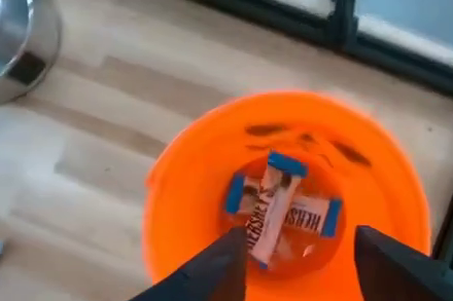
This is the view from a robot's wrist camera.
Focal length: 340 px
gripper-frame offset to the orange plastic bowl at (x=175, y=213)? Left: 69 mm, down: 31 mm, forward: 84 mm.
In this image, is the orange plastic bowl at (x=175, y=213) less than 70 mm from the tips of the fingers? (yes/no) No.
